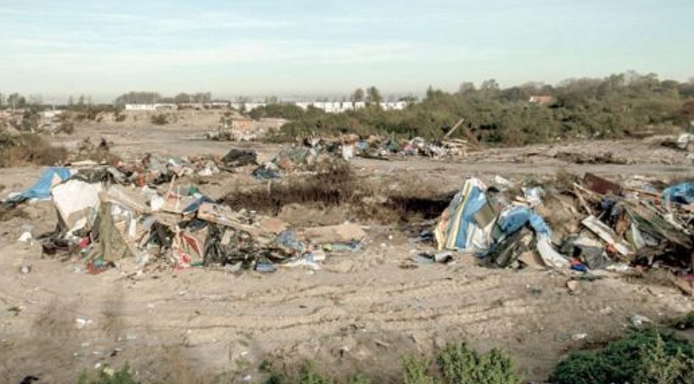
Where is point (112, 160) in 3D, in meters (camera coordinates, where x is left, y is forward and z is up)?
(7.28, 18.21, 0.98)

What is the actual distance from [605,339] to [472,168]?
13.1 metres

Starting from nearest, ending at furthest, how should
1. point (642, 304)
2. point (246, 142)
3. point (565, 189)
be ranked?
point (642, 304)
point (565, 189)
point (246, 142)

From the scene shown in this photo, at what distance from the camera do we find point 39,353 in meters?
5.80

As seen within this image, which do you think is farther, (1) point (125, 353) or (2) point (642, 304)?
(2) point (642, 304)

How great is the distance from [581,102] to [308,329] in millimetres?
36603

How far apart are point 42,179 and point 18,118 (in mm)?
32156

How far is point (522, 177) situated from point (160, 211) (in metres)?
10.2

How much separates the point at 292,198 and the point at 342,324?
6.05 meters

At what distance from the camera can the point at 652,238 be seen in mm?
8467

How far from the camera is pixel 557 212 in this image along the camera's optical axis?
893 centimetres

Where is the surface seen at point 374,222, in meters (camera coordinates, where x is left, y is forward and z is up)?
(-0.53, 11.10, -0.58)

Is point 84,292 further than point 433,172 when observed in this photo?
No

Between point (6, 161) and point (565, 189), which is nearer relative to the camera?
point (565, 189)

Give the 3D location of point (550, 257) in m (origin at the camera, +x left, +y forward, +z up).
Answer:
(-2.84, 8.11, -0.91)

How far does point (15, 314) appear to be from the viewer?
677 centimetres

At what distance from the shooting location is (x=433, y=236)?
9480mm

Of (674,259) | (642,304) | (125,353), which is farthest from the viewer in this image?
(674,259)

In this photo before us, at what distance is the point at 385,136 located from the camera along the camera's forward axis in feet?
87.8

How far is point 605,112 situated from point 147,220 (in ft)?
97.0

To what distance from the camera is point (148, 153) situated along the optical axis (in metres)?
21.5

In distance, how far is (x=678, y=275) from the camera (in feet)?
24.6

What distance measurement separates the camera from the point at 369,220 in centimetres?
1119
